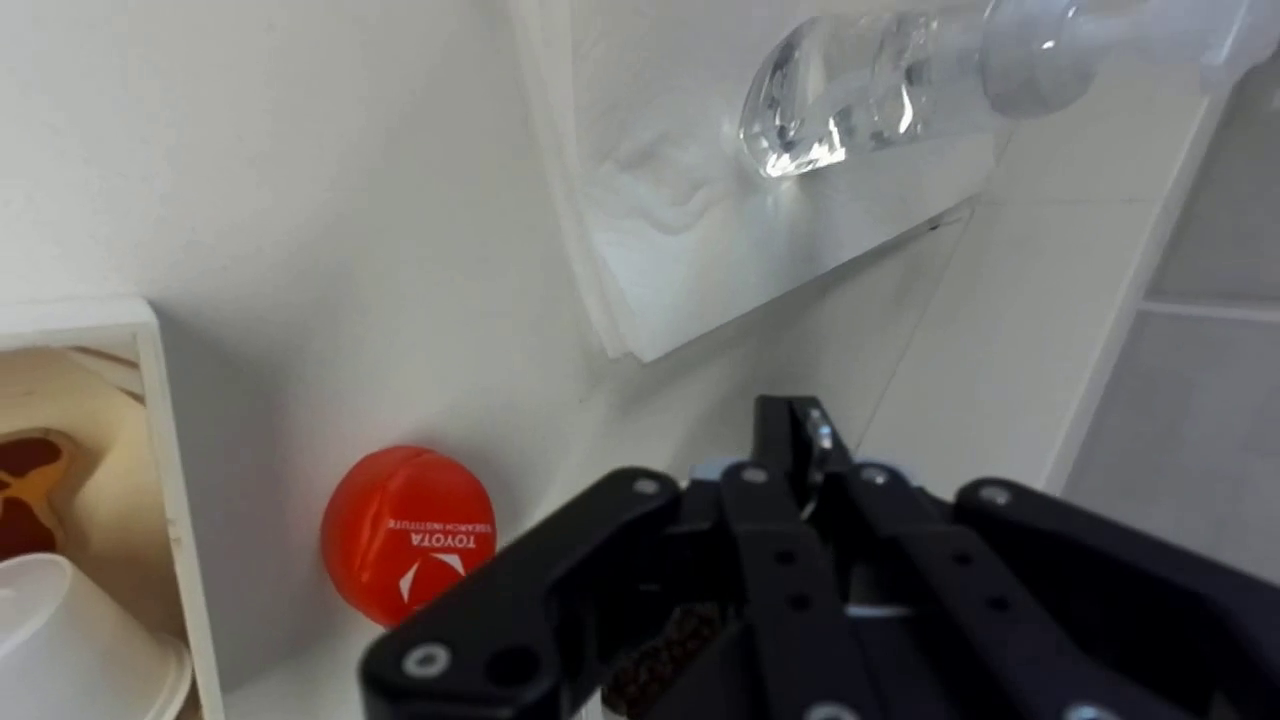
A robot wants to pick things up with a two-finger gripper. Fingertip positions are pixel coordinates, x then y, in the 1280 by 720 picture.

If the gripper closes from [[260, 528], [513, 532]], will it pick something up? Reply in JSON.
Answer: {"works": true}

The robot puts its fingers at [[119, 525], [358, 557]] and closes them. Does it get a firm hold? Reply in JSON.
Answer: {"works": false, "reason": "finger_hits_object"}

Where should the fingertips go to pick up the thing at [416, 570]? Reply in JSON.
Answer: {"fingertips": [[324, 430], [456, 579]]}

